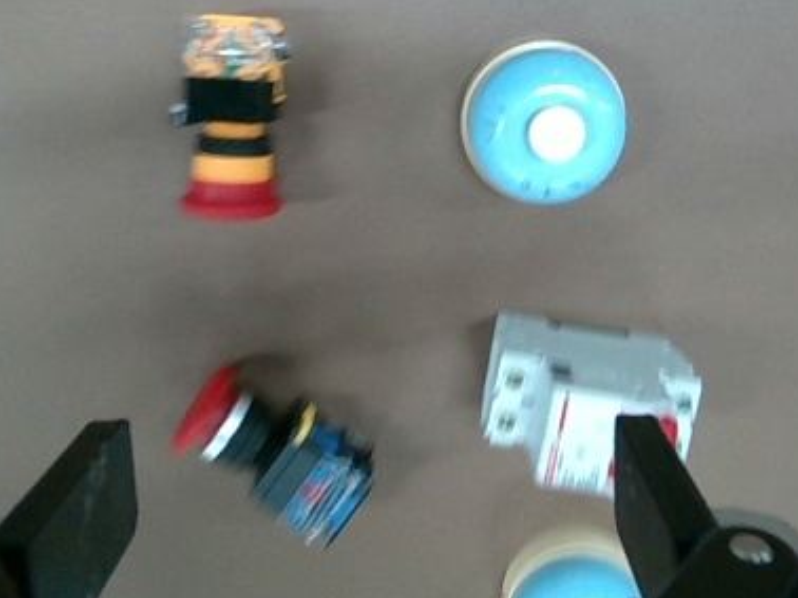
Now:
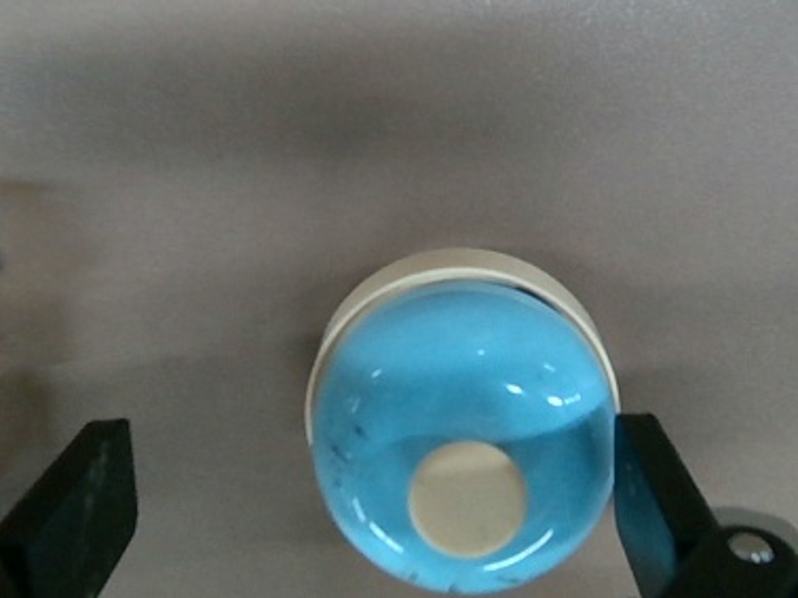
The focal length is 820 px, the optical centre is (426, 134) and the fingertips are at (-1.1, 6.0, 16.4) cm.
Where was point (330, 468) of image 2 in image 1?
[485, 134]
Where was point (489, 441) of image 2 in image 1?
[565, 106]
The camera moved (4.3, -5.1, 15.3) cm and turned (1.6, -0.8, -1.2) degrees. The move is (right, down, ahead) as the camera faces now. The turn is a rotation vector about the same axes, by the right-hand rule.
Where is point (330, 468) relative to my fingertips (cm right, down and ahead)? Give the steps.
Same point in image 1: (485, 134)
Lens distortion: small
With the camera's turn undone = (485, 134) rotated by (-1.6, 0.8, 1.2) degrees = (496, 158)
Shift in y = 158 - 468 = -310 px
Pixels from centre = 158 - 134 = 24 px
Depth = (focal length × move down - pixels from centre × move ahead) / shift = (820 × (-5.1) - 24 × 15.3) / (-310) = (-4182 - 367.2) / (-310) = -4549.2 / (-310) = 14.7 cm
Right of the camera = (x - centre x) × depth / focal length = (330 - 426) × 14.7 / 820 = -1.7 cm
Down from the camera = (y - centre y) × depth / focal length = (468 - 134) × 14.7 / 820 = 6.0 cm
From the fingertips = (right, down, depth) - fingertips = (-1.7, 6.0, 14.7) - (-1.1, 6.0, 16.4) = (-0.6, 0.0, -1.7) cm
Is that point where the fingertips would close? yes
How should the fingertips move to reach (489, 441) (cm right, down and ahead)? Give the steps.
Same point in image 1: (565, 106)
Lens distortion: small
With the camera's turn undone = (565, 106) rotated by (-1.6, 0.8, 1.2) degrees = (577, 132)
Shift in y = 132 - 441 = -309 px
Pixels from centre = 132 - 134 = -2 px
Depth = (focal length × move down - pixels from centre × move ahead) / shift = (820 × (-5.1) - (-2) × 15.3) / (-309) = (-4182 - (-30.6)) / (-309) = -4151.4 / (-309) = 13.4 cm
Right of the camera = (x - centre x) × depth / focal length = (489 - 426) × 13.4 / 820 = 1.0 cm
Down from the camera = (y - centre y) × depth / focal length = (441 - 134) × 13.4 / 820 = 5.0 cm
From the fingertips = (right, down, depth) - fingertips = (1.0, 5.0, 13.4) - (-1.1, 6.0, 16.4) = (2.1, -1.0, -3.0) cm
Is that point where the fingertips would close? maybe
